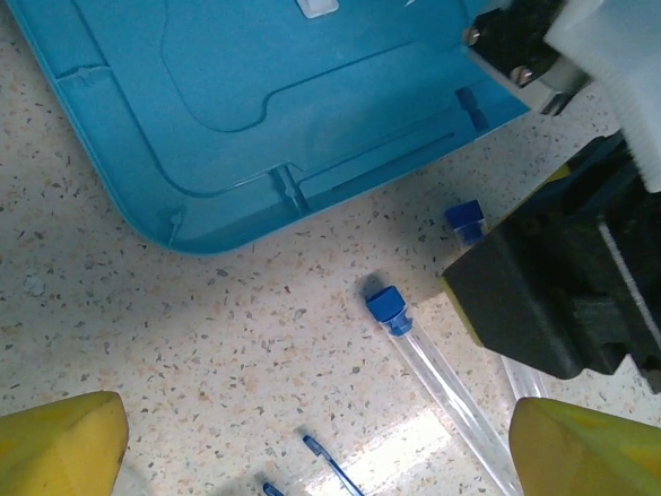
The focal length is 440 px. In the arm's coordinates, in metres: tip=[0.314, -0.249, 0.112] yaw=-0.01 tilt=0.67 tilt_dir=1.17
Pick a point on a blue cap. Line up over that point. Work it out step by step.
Blue cap: pixel (386, 304)
Spot straight below the gripper: (250, 369)
Error right in the picture ≈ 0.058 m
Error up in the picture ≈ 0.029 m
Picture right, in the arm's axes = (cos(yaw), sin(yaw)) = (cos(-0.01), sin(-0.01)) = (1.000, -0.010)
Picture up, in the arm's axes = (-sin(yaw), cos(yaw)) = (0.010, 1.000)
Move = error right × picture right + error up × picture up = 0.058 × (1.000, -0.010) + 0.029 × (0.010, 1.000) = (0.058, 0.028) m
New position = tip + move = (0.314, -0.249) + (0.058, 0.028) = (0.372, -0.221) m
Distance to move = √(0.058² + 0.028²) = 0.064 m
Already lined up (within 0.02 m)? 0.064 ≥ 0.02, so no
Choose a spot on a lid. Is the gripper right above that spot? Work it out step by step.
Lid: pixel (232, 114)
Spot straight below the gripper: (250, 369)
Error right in the picture ≈ -0.012 m
Error up in the picture ≈ 0.110 m
Picture right, in the arm's axes = (cos(yaw), sin(yaw)) = (cos(-0.01), sin(-0.01)) = (1.000, -0.010)
Picture up, in the arm's axes = (-sin(yaw), cos(yaw)) = (0.010, 1.000)
Move = error right × picture right + error up × picture up = -0.012 × (1.000, -0.010) + 0.110 × (0.010, 1.000) = (-0.011, 0.110) m
New position = tip + move = (0.314, -0.249) + (-0.011, 0.110) = (0.303, -0.139) m
Distance to move = √((-0.011)² + 0.110²) = 0.111 m
Lined up (within 0.02 m)? 0.111 ≥ 0.02, so no
